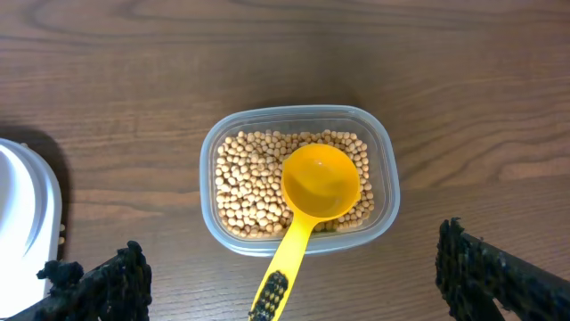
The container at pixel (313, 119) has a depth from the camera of 257 mm.
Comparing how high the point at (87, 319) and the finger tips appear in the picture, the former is lower.
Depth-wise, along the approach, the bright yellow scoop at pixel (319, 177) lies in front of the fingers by 148 mm.
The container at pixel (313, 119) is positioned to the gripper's right.
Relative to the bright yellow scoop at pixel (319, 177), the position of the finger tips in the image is lower.
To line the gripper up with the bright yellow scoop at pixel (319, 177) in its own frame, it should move 31 mm right and 47 mm down.
